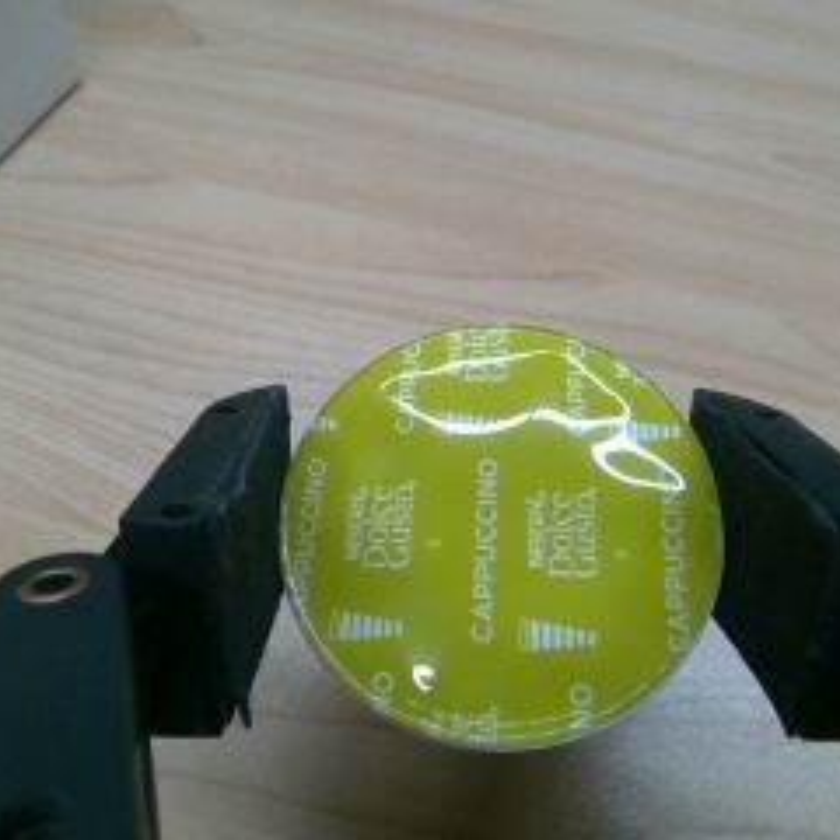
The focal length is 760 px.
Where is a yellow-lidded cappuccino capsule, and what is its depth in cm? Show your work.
Pixel: (502, 512)
Edge pixels: (285, 537), (719, 537)
Size in pixels = 719 - 285 = 434 px
True size ≈ 5.0 cm
Depth = focal length × true size / size in pixels = 760 × 5.0 / 434 = 8.8 cm
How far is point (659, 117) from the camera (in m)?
0.220
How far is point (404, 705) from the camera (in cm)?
8.2
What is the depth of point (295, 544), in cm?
9.0
